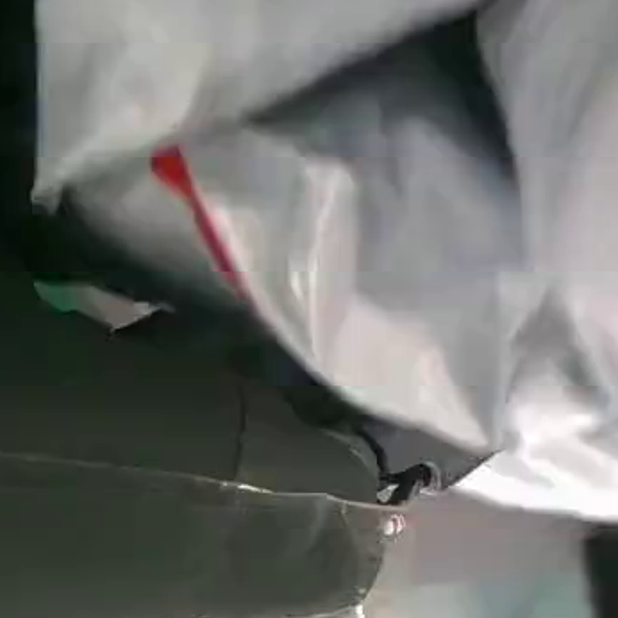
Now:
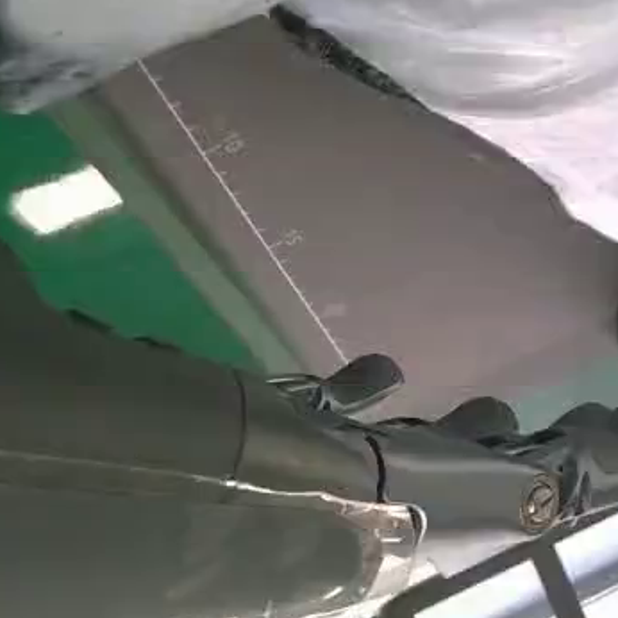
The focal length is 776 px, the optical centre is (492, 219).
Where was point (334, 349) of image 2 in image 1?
hidden
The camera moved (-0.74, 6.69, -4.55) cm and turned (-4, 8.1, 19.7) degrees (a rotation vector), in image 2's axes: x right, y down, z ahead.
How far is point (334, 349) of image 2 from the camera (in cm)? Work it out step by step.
In image 1: hidden, so can't triangulate
Estimated depth ≈ 33.4 cm
